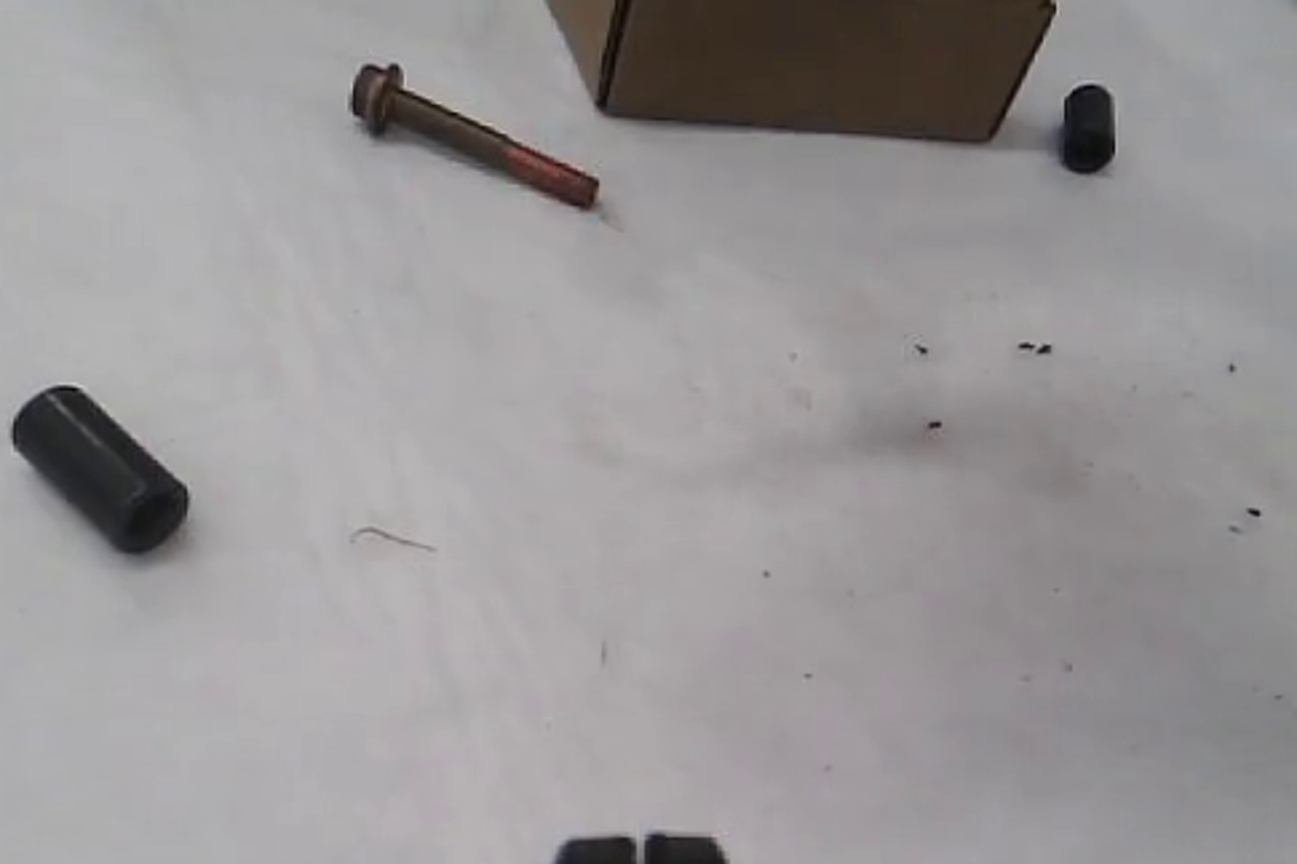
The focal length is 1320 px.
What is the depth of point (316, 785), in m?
0.241
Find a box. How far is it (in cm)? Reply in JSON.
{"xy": [795, 60], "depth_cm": 42.2}
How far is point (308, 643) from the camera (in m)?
0.261
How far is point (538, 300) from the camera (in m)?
0.351
